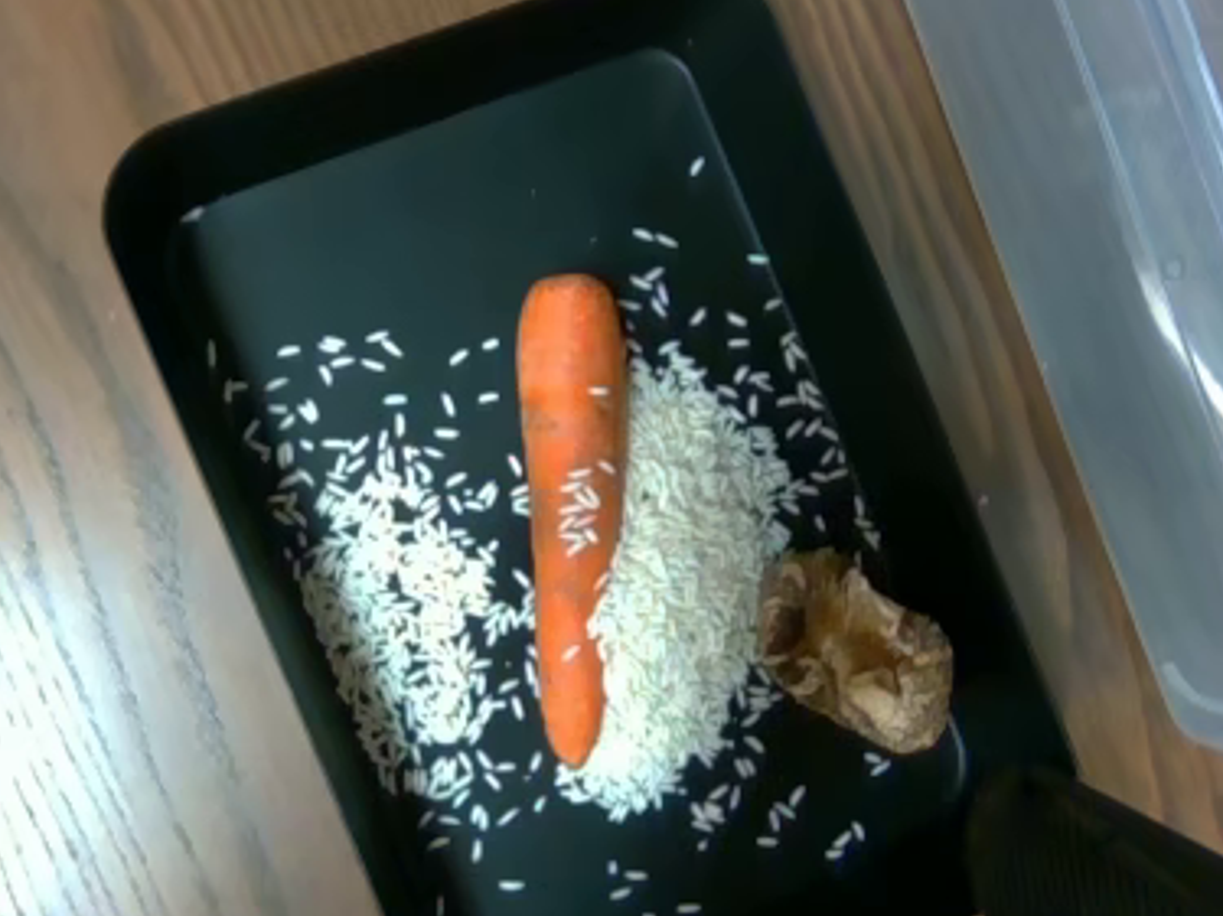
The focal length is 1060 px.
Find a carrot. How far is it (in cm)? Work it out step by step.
Location: (575, 363)
Edges: (572, 275), (572, 764)
Span in pixels = 764 - 275 = 489 px
Actual span ≈ 13.8 cm
Distance from the camera = focal length · actual span / span in pixels = 1060 · 13.8 / 489 = 29.9 cm
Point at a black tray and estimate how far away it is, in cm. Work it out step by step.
Location: (350, 206)
Edges: (277, 649), (920, 386)
Span in pixels = √((920 - 277)² + (649 - 386)²) = 695 px
Actual span ≈ 19.7 cm
Distance from the camera = focal length · actual span / span in pixels = 1060 · 19.7 / 695 = 30.0 cm
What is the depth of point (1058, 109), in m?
0.29
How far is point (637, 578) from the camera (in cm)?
30.0
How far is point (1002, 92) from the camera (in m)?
0.31
